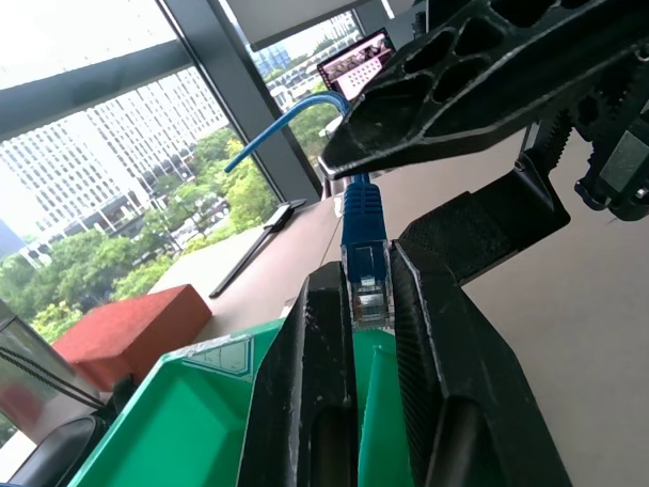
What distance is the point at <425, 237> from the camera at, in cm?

14.7 cm

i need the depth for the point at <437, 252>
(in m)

0.143 m

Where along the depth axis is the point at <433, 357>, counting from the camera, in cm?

6.2 cm

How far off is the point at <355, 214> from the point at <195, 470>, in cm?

26.6 cm

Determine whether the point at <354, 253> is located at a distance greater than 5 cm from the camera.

yep

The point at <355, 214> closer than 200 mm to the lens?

yep

